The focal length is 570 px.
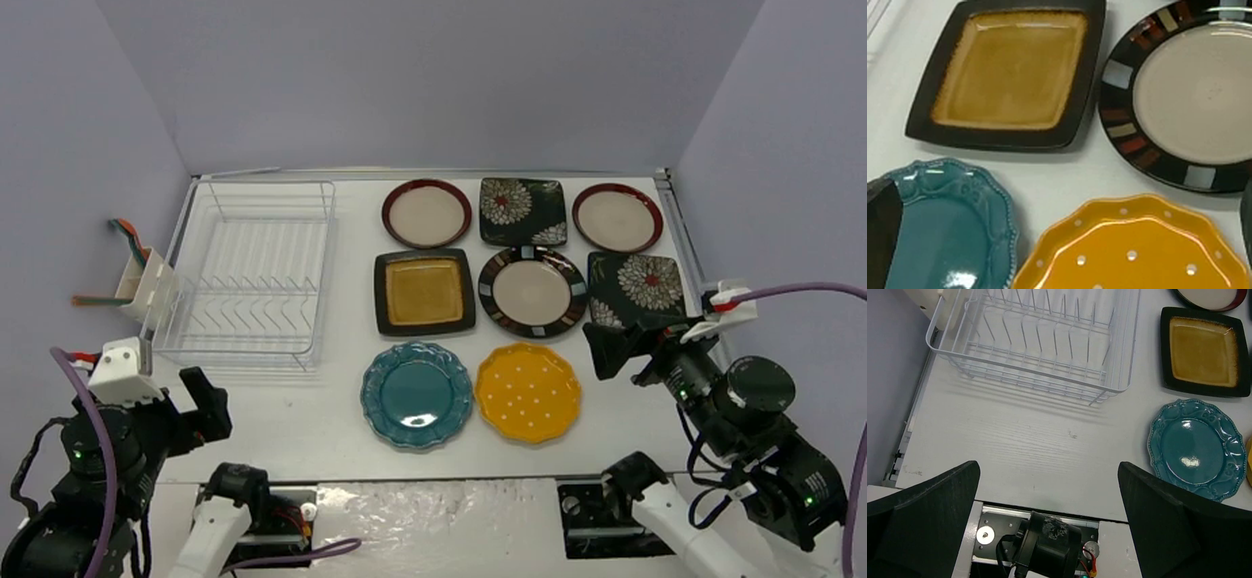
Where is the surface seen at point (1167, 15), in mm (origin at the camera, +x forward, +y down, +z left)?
(580, -133, -110)

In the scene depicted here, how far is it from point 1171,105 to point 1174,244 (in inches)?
5.37

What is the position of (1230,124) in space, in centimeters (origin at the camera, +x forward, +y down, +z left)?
(51.5, -1.9, -15.5)

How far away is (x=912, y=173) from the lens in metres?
0.58

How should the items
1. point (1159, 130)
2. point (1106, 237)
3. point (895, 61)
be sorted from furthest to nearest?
point (895, 61)
point (1159, 130)
point (1106, 237)

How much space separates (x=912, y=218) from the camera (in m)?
0.56

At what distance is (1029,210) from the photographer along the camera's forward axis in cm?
54.3

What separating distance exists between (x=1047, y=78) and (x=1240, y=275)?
27.9 cm

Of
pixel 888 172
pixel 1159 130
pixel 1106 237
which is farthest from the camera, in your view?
pixel 888 172

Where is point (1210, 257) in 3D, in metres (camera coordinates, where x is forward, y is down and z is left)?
(0.464, 0.091, -0.122)

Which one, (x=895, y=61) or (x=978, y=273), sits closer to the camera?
(x=978, y=273)

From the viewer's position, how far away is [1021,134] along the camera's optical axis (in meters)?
0.56

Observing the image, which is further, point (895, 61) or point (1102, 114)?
point (895, 61)

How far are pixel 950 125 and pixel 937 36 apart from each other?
0.15m

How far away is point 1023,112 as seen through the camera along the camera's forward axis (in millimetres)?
592

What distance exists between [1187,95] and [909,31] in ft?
1.21

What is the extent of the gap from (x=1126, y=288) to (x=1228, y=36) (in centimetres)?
26.5

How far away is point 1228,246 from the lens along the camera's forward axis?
1.495ft

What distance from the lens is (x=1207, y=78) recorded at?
545 millimetres

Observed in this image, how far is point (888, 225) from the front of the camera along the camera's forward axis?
0.469 ft

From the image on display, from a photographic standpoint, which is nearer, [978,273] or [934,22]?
[978,273]

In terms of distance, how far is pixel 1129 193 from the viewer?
20.47 inches
